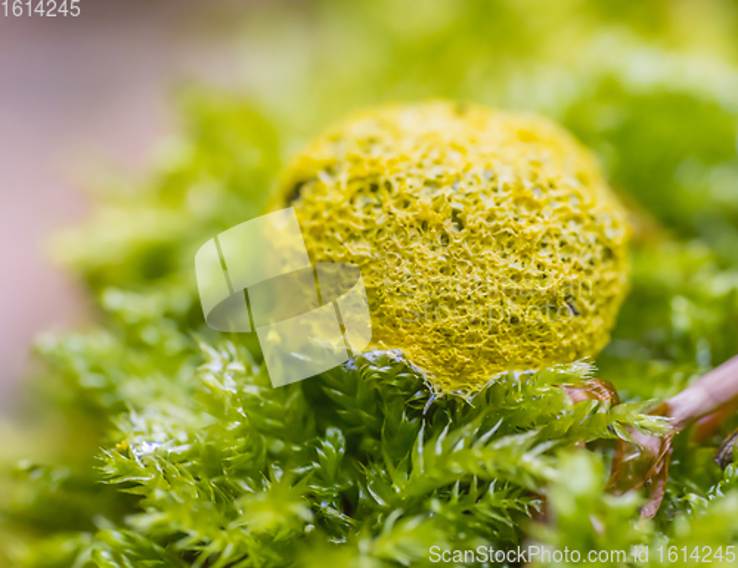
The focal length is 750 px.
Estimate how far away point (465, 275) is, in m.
0.061
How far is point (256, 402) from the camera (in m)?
0.064
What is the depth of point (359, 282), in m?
0.063
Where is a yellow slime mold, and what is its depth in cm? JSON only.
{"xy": [467, 235], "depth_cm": 6.2}
